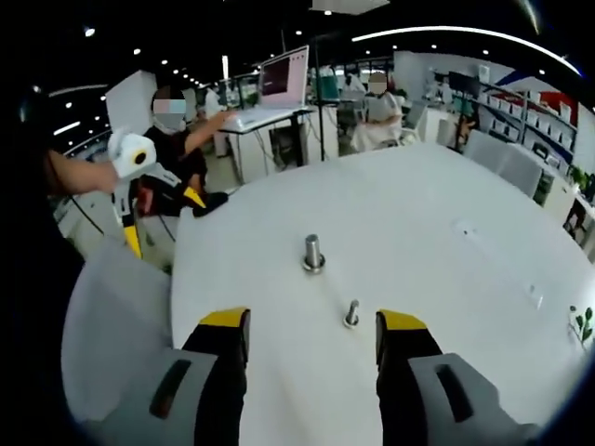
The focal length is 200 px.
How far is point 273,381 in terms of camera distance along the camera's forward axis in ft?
0.599

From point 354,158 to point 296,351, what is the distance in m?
0.636

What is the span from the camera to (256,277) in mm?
312

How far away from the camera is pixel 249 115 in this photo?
2.136 ft

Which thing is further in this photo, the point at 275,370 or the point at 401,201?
the point at 401,201

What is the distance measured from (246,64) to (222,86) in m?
0.808

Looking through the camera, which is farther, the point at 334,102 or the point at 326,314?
the point at 334,102

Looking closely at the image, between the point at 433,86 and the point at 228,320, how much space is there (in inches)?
187.07

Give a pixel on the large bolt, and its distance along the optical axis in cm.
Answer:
(313, 254), 28.3 cm

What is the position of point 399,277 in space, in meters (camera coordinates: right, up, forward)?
(0.151, -0.080, 0.281)

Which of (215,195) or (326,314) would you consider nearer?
(326,314)

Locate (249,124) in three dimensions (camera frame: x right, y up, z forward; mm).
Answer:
(-165, 314, 526)

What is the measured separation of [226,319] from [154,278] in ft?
1.058

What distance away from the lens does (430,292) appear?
0.248 m

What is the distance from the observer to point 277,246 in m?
0.363

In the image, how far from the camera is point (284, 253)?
1.142ft

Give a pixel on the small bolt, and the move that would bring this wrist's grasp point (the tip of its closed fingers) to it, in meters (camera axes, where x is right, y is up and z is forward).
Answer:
[352,313], offset (0.054, -0.041, 0.090)

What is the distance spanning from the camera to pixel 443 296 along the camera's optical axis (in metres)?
0.236

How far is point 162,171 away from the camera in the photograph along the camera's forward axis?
0.271 meters
